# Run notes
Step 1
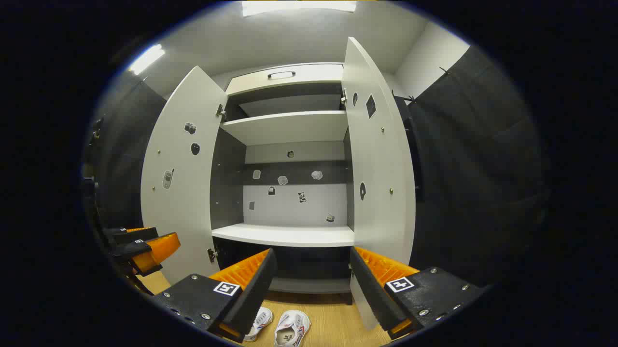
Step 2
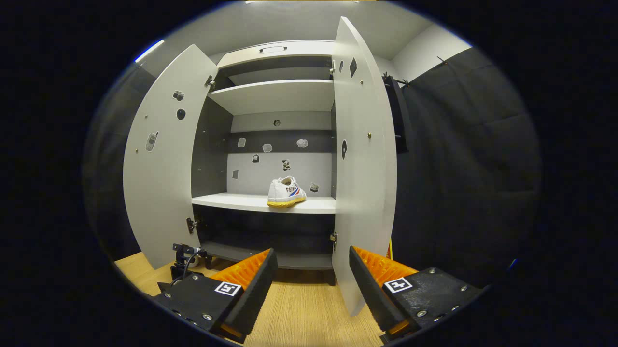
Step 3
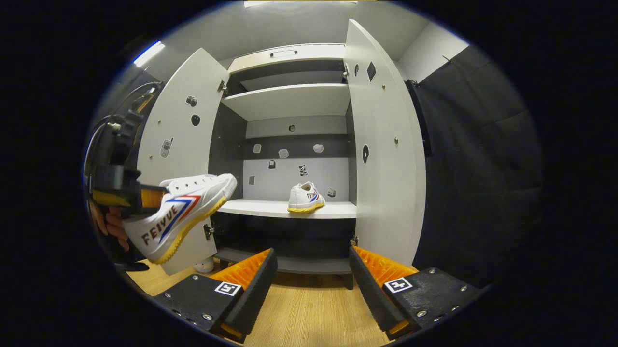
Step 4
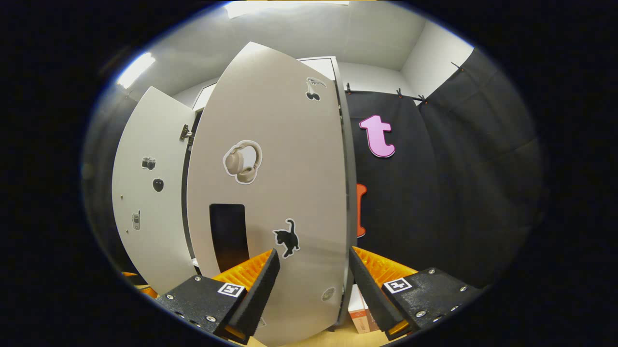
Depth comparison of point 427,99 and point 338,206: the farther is point 427,99.
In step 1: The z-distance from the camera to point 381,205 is 23 cm.
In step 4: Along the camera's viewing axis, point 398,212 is 68 cm out.
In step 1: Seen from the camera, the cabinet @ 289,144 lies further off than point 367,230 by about 48 cm.
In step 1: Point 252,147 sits 77 cm from the camera.
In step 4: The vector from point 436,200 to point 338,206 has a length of 74 cm.
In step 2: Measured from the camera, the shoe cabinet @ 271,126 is 70 cm away.
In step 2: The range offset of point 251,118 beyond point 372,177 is 52 cm.
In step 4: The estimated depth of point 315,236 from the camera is 24 cm.
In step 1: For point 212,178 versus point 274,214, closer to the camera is point 212,178.
